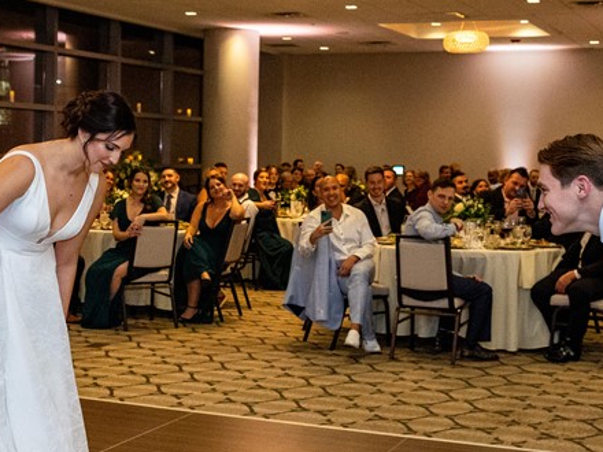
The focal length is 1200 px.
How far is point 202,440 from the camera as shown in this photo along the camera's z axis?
6108mm

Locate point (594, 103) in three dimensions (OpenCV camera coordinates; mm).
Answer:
(5481, -2302, 22850)

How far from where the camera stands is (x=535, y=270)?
9359 millimetres

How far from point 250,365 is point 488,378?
168cm

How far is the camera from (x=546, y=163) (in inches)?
117

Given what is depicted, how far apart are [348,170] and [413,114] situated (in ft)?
12.9

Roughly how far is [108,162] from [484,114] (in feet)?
65.5

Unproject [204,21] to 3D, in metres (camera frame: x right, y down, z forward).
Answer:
(-1.54, -3.27, 19.02)

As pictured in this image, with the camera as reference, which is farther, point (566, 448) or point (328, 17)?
point (328, 17)

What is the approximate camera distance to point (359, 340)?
9.25m

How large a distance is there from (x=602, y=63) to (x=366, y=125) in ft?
15.5

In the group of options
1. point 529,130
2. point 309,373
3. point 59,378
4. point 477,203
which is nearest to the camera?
point 59,378

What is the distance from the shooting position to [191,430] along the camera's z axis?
6322mm

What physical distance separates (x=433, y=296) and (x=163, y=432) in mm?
3170

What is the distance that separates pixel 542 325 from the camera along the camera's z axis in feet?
31.3

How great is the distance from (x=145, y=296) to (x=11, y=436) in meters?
6.98

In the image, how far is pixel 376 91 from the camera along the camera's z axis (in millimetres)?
24349

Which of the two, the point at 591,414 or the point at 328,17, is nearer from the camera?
the point at 591,414

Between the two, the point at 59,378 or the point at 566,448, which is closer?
the point at 59,378

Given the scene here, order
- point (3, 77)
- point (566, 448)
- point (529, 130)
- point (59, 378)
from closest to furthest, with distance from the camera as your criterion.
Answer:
point (59, 378)
point (566, 448)
point (3, 77)
point (529, 130)

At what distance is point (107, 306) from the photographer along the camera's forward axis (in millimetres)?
10201

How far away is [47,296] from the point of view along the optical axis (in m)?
4.13

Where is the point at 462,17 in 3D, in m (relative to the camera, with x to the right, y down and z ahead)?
(2.38, -3.11, 17.97)
